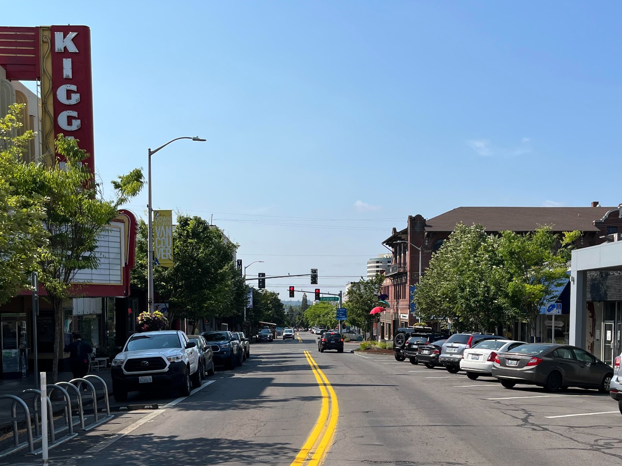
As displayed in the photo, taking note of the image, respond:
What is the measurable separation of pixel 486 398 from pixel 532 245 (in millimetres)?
15972

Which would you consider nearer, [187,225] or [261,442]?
[261,442]

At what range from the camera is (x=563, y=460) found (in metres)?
9.70

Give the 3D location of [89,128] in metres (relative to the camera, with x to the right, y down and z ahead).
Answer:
(-8.63, -4.07, 28.74)

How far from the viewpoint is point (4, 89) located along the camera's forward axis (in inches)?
1026

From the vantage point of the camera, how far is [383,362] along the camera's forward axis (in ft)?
124

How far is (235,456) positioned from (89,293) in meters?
20.0

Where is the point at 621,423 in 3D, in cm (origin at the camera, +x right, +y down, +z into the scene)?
(592, 363, 1371)

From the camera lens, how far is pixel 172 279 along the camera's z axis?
133ft

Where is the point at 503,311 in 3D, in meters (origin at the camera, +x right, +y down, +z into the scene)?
(9.28, 3.80, 34.78)

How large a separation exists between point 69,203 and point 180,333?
483 centimetres

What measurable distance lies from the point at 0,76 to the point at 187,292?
17.2 meters

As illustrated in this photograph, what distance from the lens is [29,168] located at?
61.2ft

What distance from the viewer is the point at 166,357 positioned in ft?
61.3

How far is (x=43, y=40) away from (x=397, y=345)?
2344cm

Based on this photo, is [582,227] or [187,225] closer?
[187,225]

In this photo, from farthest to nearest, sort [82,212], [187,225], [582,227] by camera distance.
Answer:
[582,227] > [187,225] > [82,212]

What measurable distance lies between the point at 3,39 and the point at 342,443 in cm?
2390

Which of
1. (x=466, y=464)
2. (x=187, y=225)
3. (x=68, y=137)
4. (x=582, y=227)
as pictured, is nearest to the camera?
(x=466, y=464)

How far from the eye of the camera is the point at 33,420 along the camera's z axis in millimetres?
14301

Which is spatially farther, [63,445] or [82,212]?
[82,212]

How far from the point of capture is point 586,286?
28.1 meters

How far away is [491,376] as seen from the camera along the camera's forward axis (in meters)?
24.8
